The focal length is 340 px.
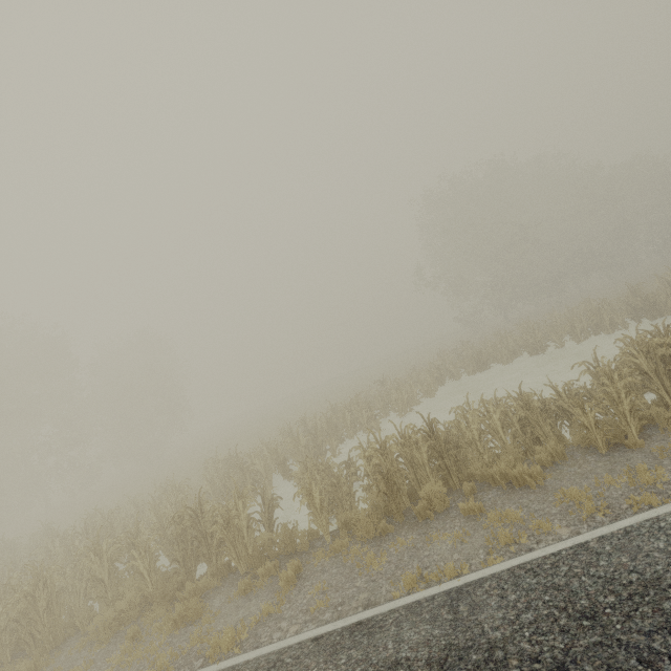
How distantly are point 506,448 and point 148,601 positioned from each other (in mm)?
9733

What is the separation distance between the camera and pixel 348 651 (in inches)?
179

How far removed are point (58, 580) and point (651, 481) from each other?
13086 millimetres

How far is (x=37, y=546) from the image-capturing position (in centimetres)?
1448

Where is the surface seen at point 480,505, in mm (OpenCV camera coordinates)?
(2886, 3386, 6668)

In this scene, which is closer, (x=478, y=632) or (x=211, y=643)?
(x=478, y=632)

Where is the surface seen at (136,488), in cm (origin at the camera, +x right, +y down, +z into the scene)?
(-1530, 1174, 2583)

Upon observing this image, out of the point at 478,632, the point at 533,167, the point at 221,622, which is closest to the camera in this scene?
the point at 478,632

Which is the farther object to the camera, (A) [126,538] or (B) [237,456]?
(B) [237,456]

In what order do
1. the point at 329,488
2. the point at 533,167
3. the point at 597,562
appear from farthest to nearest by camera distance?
the point at 533,167 > the point at 329,488 > the point at 597,562

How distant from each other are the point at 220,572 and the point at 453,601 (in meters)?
6.14

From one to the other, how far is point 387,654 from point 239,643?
3004mm

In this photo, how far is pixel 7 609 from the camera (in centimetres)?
806

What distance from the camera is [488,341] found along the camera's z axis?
21672 millimetres

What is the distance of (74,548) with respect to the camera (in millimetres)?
11797

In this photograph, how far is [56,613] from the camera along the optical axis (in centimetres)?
834

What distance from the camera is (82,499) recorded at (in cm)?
3073

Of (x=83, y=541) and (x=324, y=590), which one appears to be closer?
(x=324, y=590)

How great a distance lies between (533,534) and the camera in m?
5.59

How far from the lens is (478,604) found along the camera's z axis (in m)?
4.48

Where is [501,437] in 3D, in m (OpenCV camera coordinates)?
(4.32, 2.66, 8.73)
